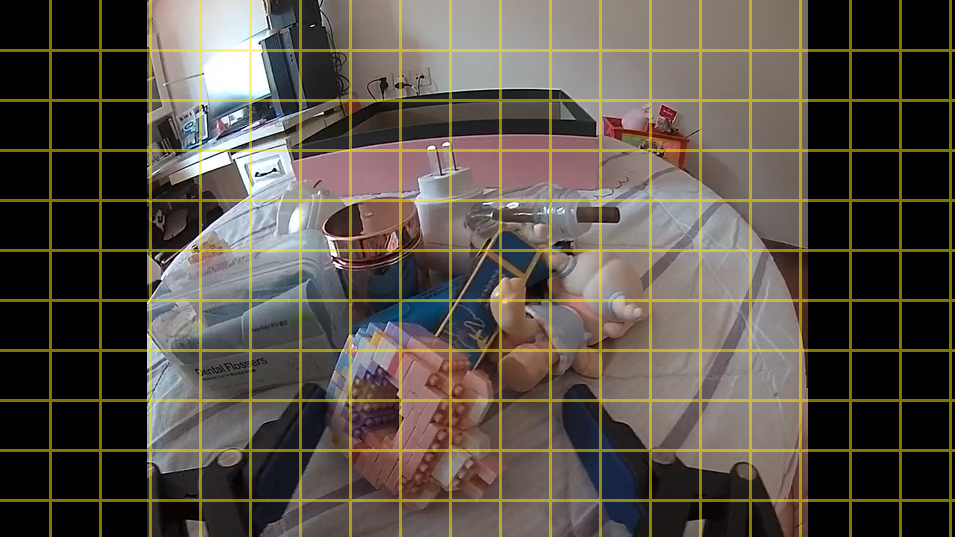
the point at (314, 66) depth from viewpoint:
109.0 cm
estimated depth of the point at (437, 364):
8.8 cm
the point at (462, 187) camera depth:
17.6 cm
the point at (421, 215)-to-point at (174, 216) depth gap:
106.2 cm
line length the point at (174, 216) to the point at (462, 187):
191.6 cm
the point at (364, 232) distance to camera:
13.6 cm
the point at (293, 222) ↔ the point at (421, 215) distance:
9.4 cm
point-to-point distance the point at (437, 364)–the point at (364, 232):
7.3 cm
